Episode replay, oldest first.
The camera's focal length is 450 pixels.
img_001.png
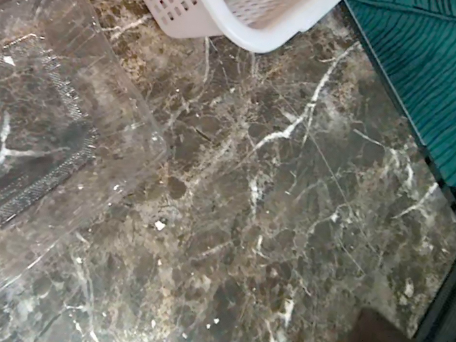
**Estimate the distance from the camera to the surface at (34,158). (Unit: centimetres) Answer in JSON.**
{"result_cm": 29.0}

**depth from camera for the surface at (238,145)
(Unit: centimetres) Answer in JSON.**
{"result_cm": 40.2}

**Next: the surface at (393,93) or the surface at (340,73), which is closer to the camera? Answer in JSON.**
{"result": "surface at (340,73)"}

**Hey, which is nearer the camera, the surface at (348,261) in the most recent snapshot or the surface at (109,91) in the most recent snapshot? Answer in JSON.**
{"result": "surface at (109,91) in the most recent snapshot"}

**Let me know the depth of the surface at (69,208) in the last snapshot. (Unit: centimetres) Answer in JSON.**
{"result_cm": 30.3}

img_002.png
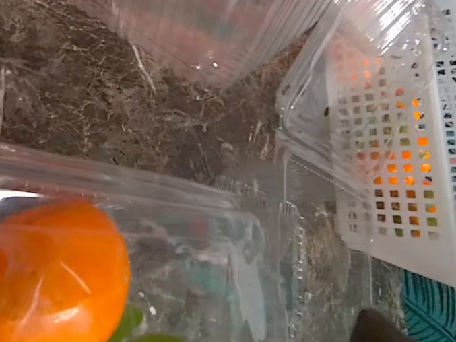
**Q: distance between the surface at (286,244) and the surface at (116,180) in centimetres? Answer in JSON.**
{"result_cm": 20.6}

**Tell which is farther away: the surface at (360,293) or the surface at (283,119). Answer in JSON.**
{"result": "surface at (360,293)"}

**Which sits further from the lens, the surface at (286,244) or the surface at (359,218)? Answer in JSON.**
{"result": "surface at (359,218)"}

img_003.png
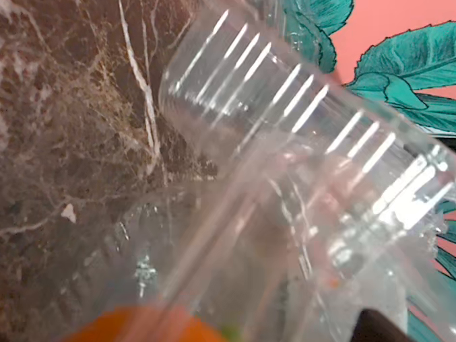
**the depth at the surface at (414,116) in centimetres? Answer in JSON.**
{"result_cm": 77.2}

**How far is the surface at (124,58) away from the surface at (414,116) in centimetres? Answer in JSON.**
{"result_cm": 66.6}

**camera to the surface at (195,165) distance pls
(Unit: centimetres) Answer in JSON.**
{"result_cm": 27.2}

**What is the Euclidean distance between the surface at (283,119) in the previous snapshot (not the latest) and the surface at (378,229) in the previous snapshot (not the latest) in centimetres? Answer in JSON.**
{"result_cm": 13.4}

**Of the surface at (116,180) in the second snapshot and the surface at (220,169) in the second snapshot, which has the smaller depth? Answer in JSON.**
{"result": "surface at (116,180) in the second snapshot"}

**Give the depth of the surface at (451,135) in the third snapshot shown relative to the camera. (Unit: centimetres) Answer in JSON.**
{"result_cm": 81.5}

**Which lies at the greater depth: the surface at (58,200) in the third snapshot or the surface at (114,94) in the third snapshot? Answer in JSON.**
{"result": "surface at (114,94) in the third snapshot"}

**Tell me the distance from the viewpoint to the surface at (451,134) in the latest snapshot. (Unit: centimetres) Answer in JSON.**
{"result_cm": 81.5}

